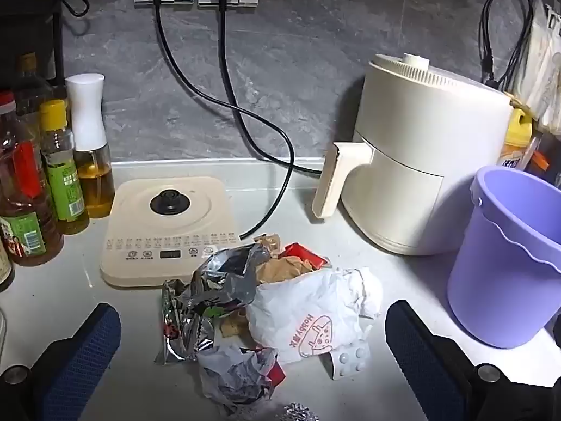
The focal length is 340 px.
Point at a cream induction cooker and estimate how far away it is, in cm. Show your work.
Position in the image: (167, 236)
Opposite edges: (104, 234), (238, 229)
Span in the image = √((238 - 104)² + (234 - 229)²) = 134 px
True span ≈ 17.4 cm
Depth = focal length · true span / span in the image = 340 · 17.4 / 134 = 44.1 cm
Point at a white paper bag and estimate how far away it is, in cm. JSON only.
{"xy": [309, 318], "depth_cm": 29.1}
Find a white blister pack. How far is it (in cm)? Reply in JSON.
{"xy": [347, 361], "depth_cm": 28.2}
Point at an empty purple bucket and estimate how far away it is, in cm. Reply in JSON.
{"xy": [524, 255], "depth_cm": 23.5}
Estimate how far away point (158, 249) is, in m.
0.385
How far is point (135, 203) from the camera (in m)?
0.463
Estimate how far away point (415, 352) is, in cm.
8.5
